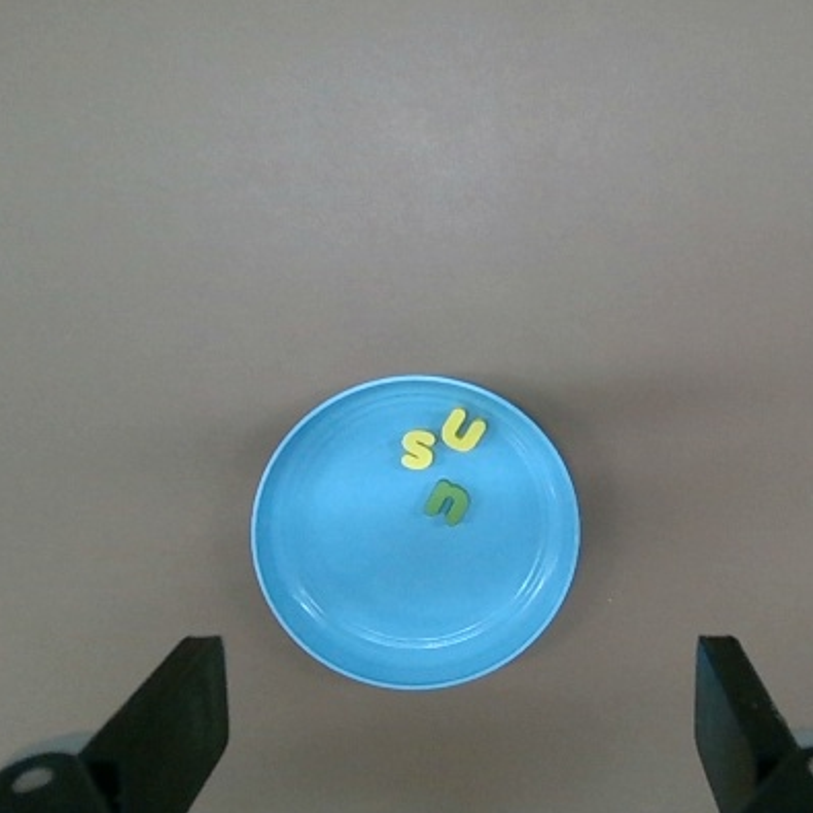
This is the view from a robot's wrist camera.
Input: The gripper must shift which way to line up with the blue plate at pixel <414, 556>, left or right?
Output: Left.
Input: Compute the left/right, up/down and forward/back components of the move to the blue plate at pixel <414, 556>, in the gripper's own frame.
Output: Left: 2.1 in, down: 3.8 in, forward: 13.0 in.
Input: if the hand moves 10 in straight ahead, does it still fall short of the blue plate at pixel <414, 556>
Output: Yes.
